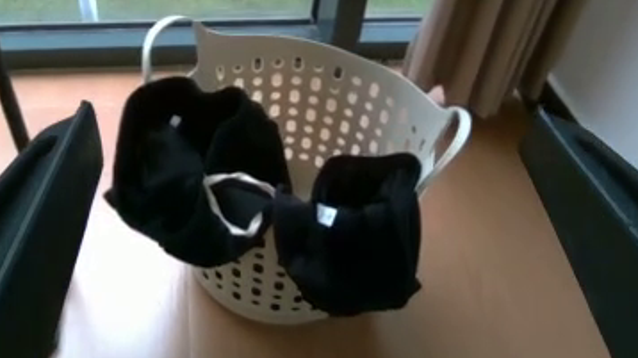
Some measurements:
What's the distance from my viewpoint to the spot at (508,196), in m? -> 1.192 m
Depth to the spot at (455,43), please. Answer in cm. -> 121.1 cm
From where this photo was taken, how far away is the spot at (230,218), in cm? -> 66.6 cm
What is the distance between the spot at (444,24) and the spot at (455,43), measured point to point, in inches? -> 2.4 in
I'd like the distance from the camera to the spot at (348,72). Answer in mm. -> 979 mm
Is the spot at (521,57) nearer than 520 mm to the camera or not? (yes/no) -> no
